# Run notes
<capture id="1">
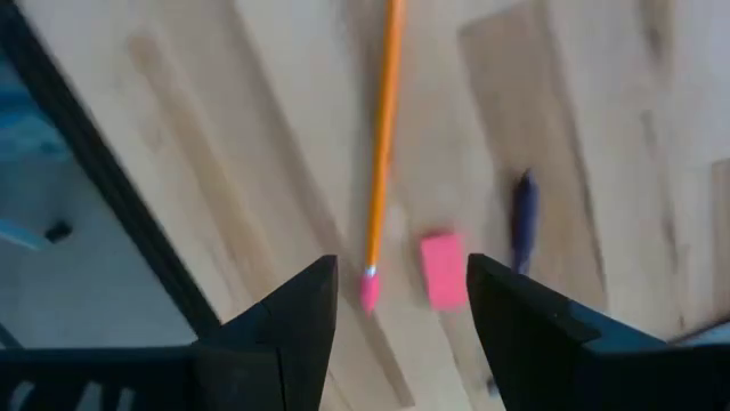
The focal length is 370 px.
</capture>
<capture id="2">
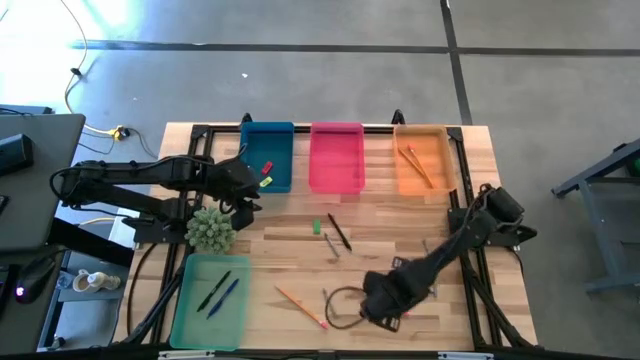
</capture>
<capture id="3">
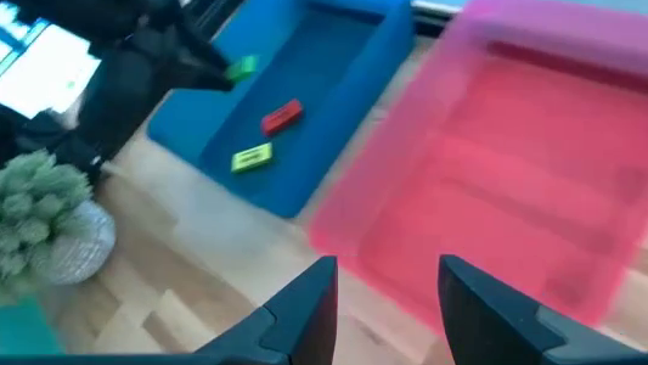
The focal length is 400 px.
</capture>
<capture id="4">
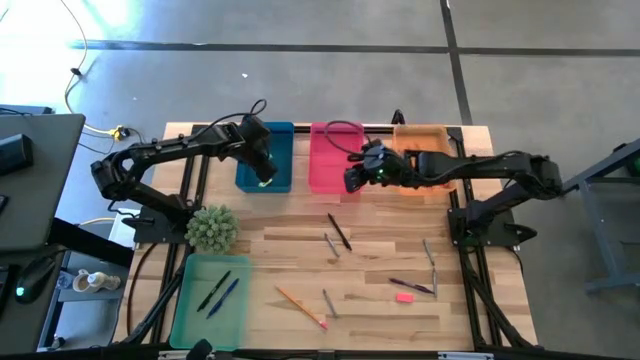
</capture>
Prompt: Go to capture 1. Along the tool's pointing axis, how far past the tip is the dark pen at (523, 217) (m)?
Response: 0.082 m.

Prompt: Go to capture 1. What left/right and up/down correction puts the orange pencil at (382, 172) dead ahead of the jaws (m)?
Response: Left 0.006 m and up 0.006 m.

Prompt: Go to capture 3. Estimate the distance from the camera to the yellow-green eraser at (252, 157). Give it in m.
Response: 0.422 m.

